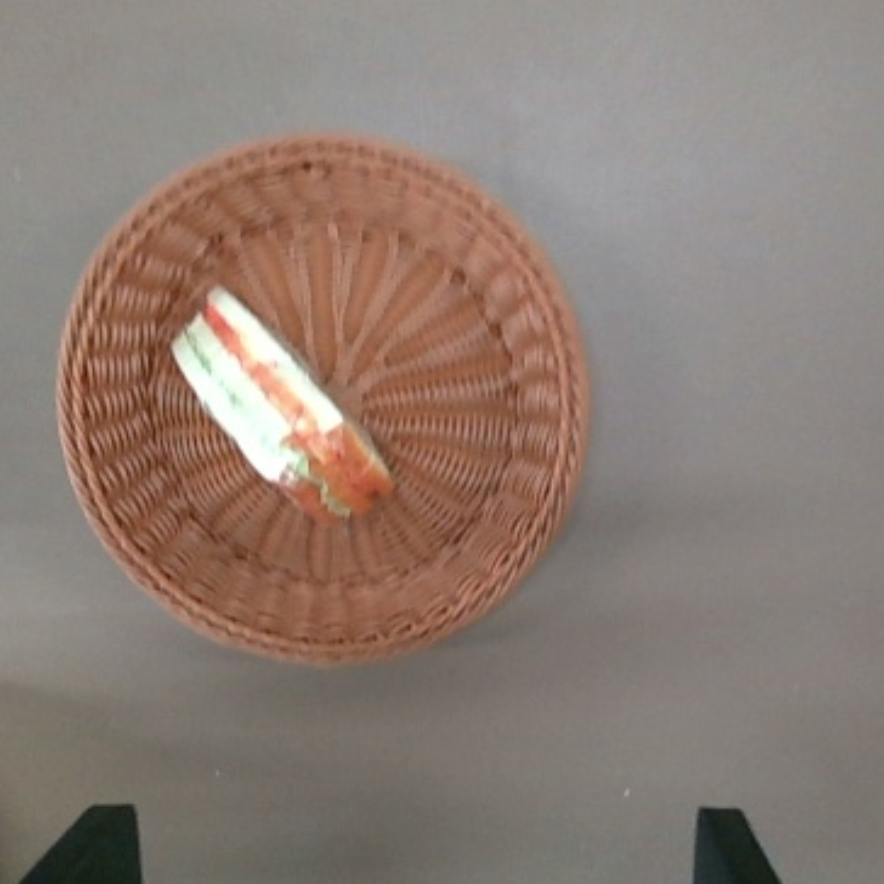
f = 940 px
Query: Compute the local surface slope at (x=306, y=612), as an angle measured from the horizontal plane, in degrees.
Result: 57
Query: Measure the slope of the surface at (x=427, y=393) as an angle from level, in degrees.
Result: 1
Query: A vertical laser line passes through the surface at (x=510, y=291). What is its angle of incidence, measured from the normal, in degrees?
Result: 56
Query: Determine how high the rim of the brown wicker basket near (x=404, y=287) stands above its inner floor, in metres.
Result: 0.046
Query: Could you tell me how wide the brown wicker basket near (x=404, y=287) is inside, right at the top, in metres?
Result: 0.275
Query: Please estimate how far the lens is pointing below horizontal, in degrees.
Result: 82
